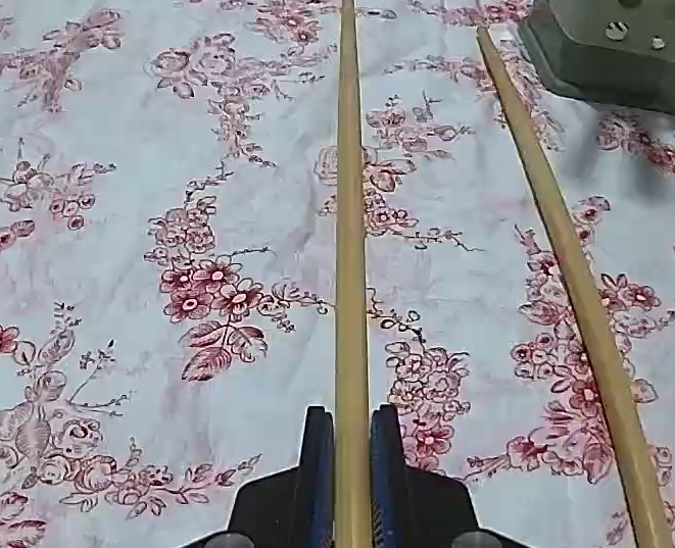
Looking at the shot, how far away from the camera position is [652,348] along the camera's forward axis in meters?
0.156

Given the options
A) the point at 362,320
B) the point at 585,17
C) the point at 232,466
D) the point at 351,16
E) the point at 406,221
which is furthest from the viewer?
the point at 351,16

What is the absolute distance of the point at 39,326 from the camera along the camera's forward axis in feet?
0.467

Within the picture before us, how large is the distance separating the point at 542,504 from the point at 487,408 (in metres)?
0.026

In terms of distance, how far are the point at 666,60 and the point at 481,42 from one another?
0.077 meters

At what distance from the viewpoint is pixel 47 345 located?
0.139 metres

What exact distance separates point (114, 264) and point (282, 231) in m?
0.046

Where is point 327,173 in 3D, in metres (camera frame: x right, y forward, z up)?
(-0.003, 0.185, 0.030)

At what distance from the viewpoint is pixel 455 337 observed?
15.3cm

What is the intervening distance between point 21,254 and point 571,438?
0.148 m

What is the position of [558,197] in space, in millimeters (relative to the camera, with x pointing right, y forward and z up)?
(67, 182, 23)

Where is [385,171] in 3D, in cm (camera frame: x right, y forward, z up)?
(1.4, 18.9, 3.1)

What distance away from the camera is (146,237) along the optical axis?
0.163 m

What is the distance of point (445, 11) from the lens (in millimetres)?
259

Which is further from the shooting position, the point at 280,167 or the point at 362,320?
the point at 280,167

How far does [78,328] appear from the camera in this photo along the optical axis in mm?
144

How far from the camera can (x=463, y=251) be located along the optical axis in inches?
6.74

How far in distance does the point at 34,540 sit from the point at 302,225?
10.6cm

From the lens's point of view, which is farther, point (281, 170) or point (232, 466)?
point (281, 170)

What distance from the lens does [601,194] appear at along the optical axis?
0.194 meters

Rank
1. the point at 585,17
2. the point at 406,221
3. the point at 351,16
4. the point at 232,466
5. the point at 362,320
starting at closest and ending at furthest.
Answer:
the point at 232,466, the point at 362,320, the point at 406,221, the point at 585,17, the point at 351,16

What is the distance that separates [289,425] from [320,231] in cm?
5.8

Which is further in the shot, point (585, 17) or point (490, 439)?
point (585, 17)
